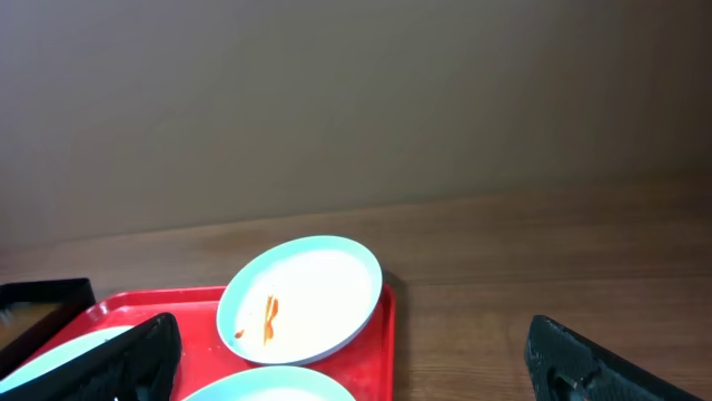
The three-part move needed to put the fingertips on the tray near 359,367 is 0.2 inches to the right, 7.9 inches down and 6.3 inches forward.
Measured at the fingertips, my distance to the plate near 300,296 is 13.1 inches.
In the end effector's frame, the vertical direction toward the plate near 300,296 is down.
